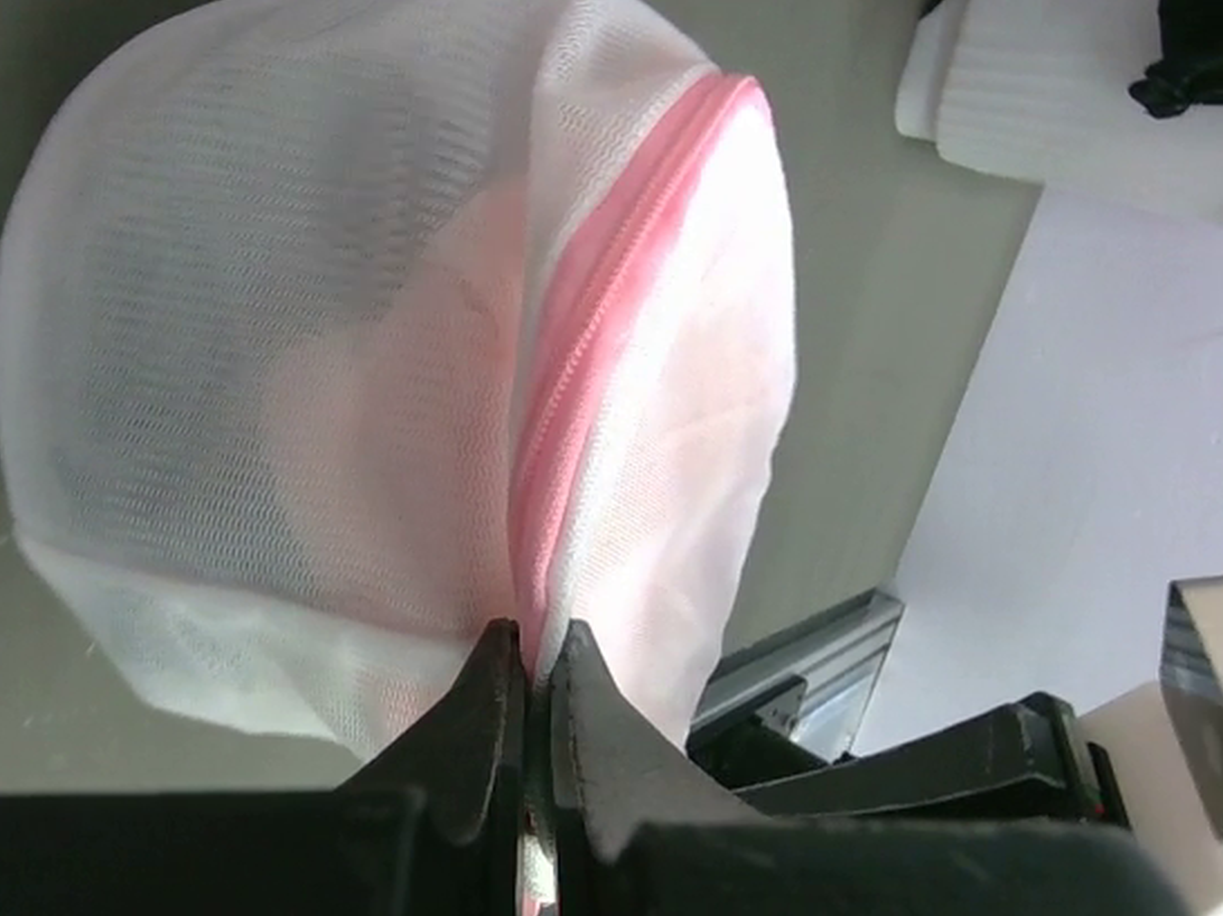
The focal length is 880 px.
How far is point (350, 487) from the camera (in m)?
0.15
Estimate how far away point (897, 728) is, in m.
0.84
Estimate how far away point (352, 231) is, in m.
0.15
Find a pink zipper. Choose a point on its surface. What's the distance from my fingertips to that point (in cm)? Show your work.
Where the fingertips would meet: pixel (538, 640), depth ≈ 14.9 cm
Pink zipper: pixel (628, 234), depth ≈ 12.2 cm
Ahead = object depth - fingertip depth = 12.2 - 14.9 = -2.7 cm
Right of the fingertips ≈ 1.2 cm
Down from the fingertips ≈ -6.0 cm
Total distance = sqrt(ahead^2 + right^2 + down^2) = sqrt((-2.7)^2 + 1.2^2 + (-6.0)^2) = 6.7 cm
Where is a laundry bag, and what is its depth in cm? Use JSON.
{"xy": [395, 348], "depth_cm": 14.4}
